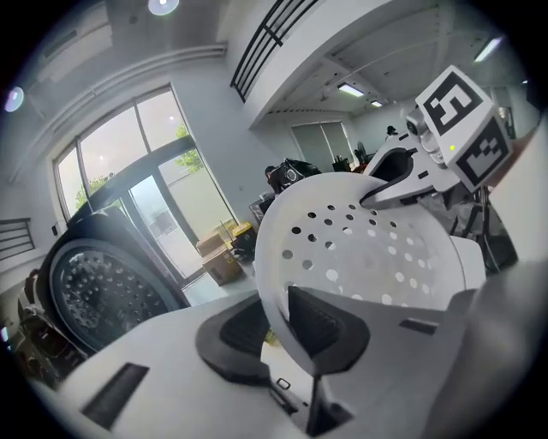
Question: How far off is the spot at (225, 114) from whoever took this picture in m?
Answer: Depth: 2.15 metres.

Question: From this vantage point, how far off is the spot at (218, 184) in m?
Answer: That's 2.33 metres.

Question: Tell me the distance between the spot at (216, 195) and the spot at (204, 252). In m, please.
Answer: Approximately 1.21 metres.

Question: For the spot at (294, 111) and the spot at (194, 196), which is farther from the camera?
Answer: The spot at (294, 111) lies farther out.

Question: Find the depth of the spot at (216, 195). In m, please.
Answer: Estimated at 2.54 metres.

